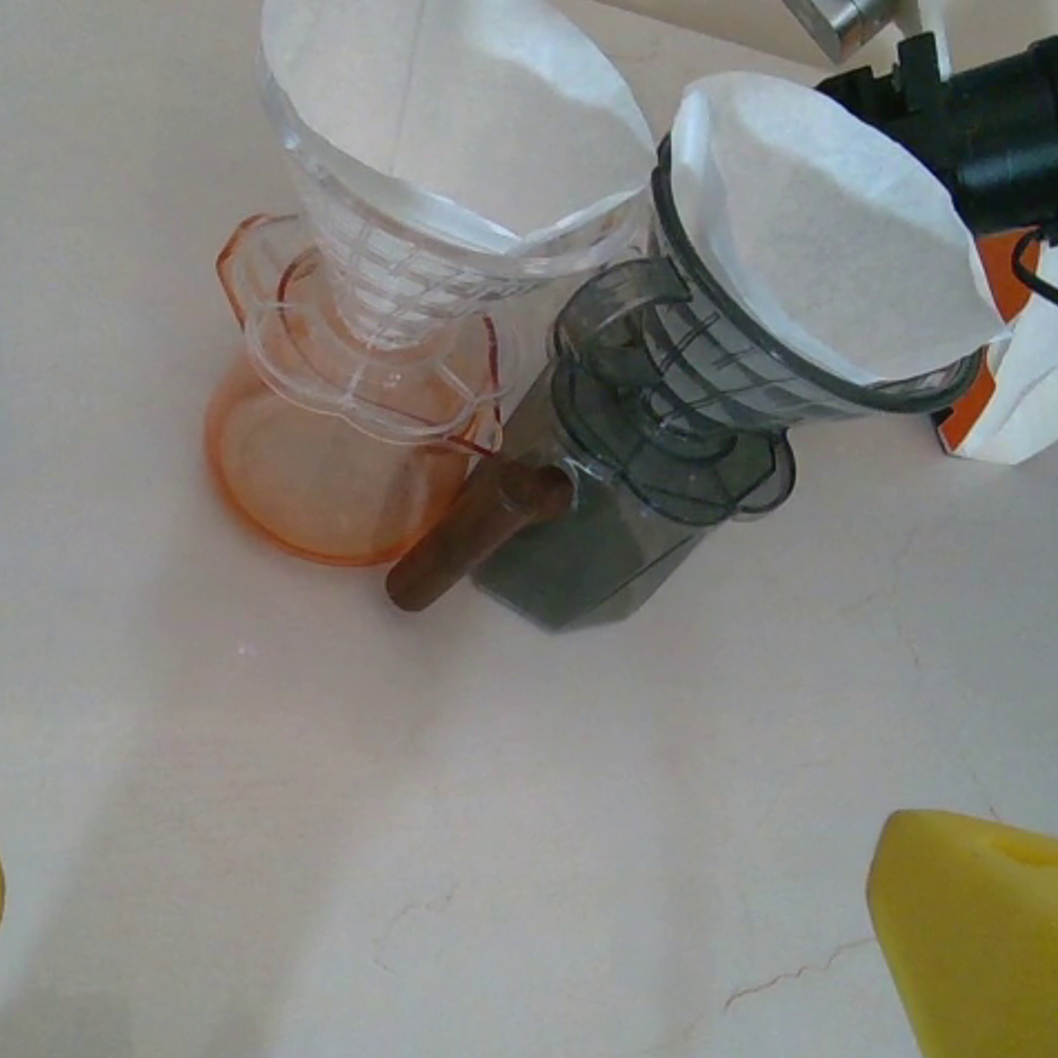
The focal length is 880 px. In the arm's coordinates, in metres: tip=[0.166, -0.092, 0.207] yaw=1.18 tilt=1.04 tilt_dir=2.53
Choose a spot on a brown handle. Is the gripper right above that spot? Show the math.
Brown handle: pixel (512, 496)
Where the gripper would land: (205, 989)
Error right in the image ≈ 0.064 m
Error up in the image ≈ 0.126 m
Image right, in the arm's axes = (cos(yaw), sin(yaw)) = (cos(1.18), sin(1.18)) = (0.381, 0.925)
Image up, in the arm's axes = (-sin(yaw), cos(yaw)) = (-0.925, 0.381)
Move = error right * image right + error up * image up = 0.064 * (0.381, 0.925) + 0.126 * (-0.925, 0.381) = (-0.092, 0.107) m
Goal = tip + move = (0.166, -0.092) + (-0.092, 0.107) = (0.074, 0.015) m
Distance to move = sqrt((-0.092)^2 + 0.107^2) = 0.141 m
Lined up (within 0.02 m)? 0.141 >= 0.02, so no
